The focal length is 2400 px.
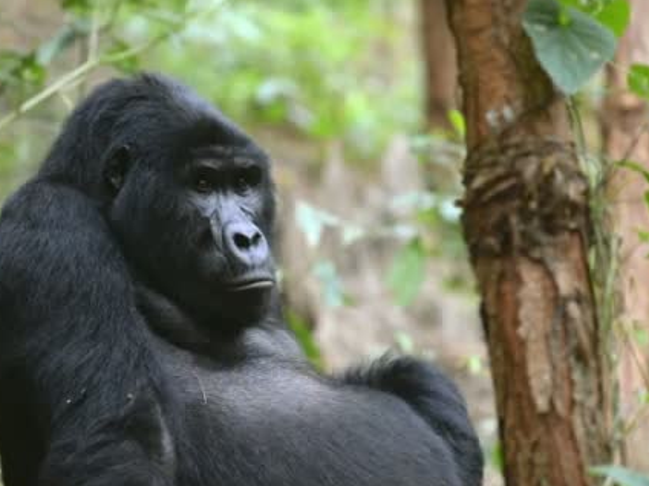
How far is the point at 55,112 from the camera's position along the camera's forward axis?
1537 centimetres

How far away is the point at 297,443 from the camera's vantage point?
6.36 meters

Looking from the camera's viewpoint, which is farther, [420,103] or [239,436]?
[420,103]

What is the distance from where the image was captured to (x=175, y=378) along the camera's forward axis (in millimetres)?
6350

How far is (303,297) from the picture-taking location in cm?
1313

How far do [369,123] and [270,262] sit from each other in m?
13.4

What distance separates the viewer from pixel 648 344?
1043 cm

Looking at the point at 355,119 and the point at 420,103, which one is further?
the point at 420,103

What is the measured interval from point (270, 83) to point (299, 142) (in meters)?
0.60

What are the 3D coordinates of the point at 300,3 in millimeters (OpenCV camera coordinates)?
(-234, -2366, 23681)

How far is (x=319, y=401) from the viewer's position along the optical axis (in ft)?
22.1

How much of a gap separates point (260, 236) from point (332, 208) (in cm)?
1070

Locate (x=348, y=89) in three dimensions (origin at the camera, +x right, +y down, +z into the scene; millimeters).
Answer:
(215, -1397, 21768)

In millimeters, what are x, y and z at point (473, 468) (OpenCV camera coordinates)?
(453, 685, 7264)

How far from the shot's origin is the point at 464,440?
729 cm

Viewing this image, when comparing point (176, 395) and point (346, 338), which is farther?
point (346, 338)

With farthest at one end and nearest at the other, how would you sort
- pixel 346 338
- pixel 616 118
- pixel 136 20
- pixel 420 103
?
pixel 420 103 > pixel 136 20 > pixel 346 338 > pixel 616 118

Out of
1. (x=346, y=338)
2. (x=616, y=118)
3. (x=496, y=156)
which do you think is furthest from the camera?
(x=346, y=338)

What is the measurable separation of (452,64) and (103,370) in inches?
513

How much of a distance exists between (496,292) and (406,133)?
47.5 ft

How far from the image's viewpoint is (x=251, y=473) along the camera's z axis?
6.15 m

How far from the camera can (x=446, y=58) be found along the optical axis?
1837 centimetres

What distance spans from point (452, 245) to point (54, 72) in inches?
119
